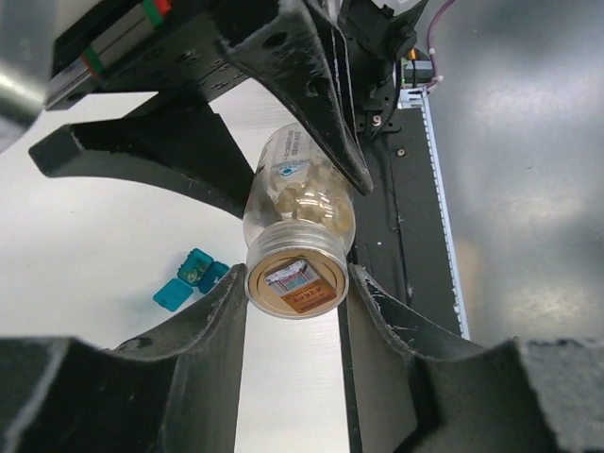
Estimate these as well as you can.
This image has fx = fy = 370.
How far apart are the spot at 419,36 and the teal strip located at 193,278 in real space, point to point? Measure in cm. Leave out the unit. 47.7
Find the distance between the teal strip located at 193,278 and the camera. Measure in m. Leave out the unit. 0.423
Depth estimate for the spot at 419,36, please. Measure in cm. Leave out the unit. 55.1
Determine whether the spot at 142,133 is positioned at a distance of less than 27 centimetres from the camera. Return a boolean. true
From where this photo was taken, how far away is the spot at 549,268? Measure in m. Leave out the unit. 0.476
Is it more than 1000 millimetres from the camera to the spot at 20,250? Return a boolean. false
